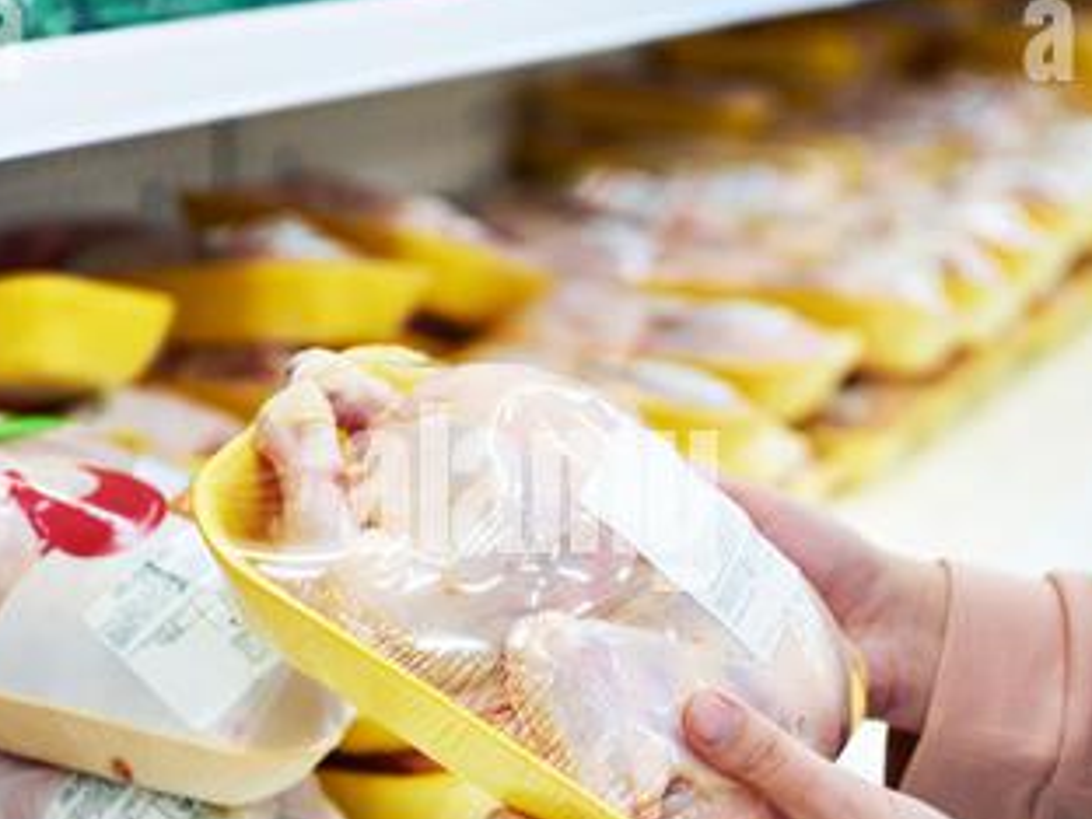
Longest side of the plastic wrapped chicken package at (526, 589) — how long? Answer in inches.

9.2in

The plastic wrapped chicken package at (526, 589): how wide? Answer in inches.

5.4in

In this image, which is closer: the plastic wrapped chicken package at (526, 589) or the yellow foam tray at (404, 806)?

the plastic wrapped chicken package

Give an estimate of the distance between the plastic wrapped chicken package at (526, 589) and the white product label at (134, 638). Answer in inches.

7.1in

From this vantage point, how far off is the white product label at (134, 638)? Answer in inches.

48.7in

